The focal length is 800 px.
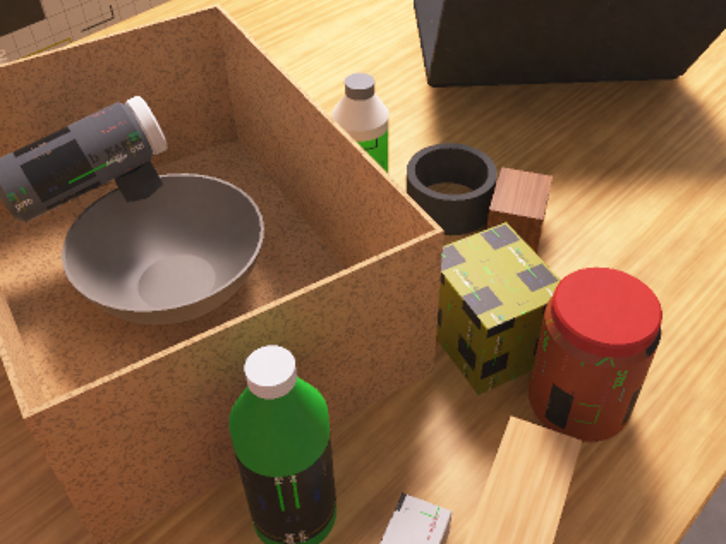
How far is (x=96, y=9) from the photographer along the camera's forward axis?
1.09 metres

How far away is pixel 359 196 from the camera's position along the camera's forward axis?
0.68 meters

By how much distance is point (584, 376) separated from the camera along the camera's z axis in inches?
22.93

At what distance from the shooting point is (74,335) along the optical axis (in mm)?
732

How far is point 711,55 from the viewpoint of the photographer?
3.437 feet

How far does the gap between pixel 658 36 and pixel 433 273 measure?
48.8 centimetres

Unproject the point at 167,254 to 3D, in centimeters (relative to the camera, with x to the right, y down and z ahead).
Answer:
(-19.4, -1.7, 79.5)

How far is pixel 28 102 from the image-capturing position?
2.535 feet

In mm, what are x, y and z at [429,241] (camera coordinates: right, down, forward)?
(49, -22, 575)

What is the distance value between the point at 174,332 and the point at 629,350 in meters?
0.40

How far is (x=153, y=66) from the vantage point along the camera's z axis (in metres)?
0.82

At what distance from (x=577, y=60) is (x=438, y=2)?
0.27 m

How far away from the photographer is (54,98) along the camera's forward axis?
0.78 m

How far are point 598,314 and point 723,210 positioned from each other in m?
0.35

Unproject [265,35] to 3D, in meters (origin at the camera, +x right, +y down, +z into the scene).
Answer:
(-0.135, -0.328, 1.101)

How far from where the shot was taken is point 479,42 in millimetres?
891
